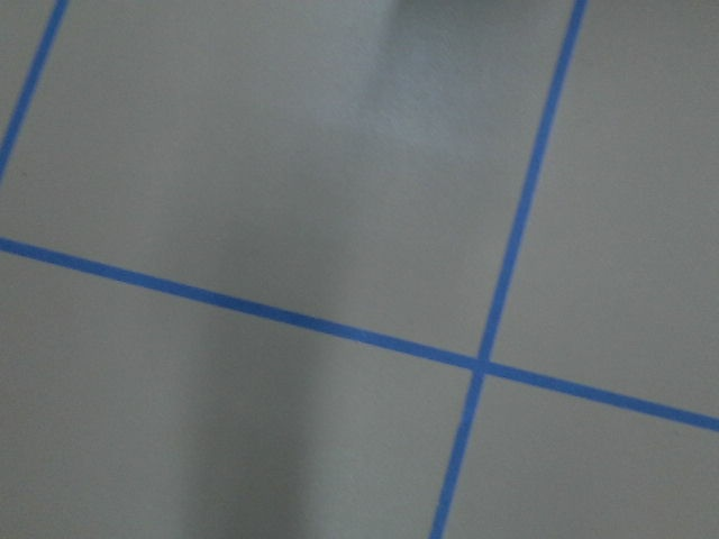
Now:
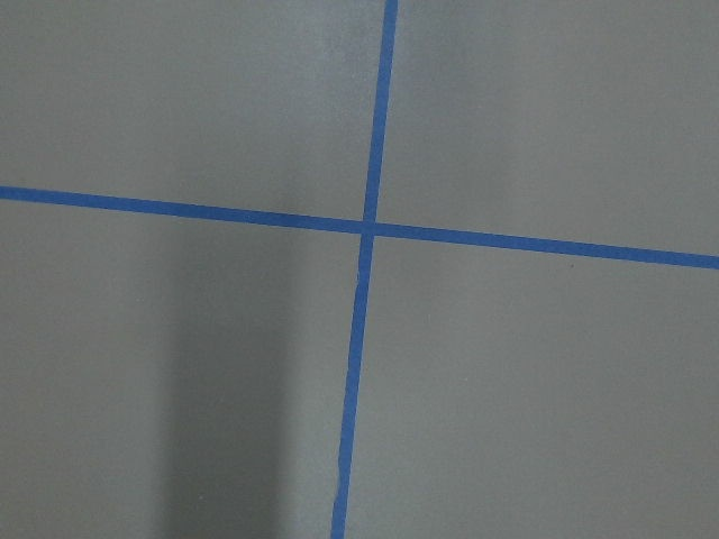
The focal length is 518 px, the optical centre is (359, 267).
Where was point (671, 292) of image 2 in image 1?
out of view
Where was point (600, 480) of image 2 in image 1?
out of view
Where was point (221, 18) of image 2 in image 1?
[313, 75]
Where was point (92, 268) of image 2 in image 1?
[149, 312]
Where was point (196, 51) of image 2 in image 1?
[283, 104]
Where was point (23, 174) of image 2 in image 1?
[91, 206]
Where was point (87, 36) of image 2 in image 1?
[174, 74]
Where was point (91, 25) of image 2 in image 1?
[180, 63]
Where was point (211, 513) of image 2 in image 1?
out of view
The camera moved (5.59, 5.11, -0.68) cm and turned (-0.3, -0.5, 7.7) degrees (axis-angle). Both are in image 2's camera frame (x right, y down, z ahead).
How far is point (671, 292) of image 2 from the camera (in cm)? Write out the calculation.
In image 1: out of view, so can't triangulate
Estimated depth ≈ 40.1 cm
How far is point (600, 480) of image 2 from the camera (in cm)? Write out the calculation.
In image 1: out of view, so can't triangulate
Estimated depth ≈ 39.2 cm
